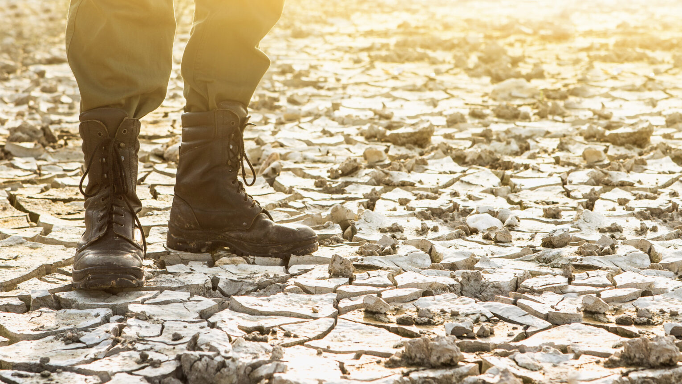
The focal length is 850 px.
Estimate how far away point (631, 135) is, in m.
3.56
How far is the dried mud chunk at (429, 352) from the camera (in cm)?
159.5
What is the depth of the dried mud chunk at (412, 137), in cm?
355.5
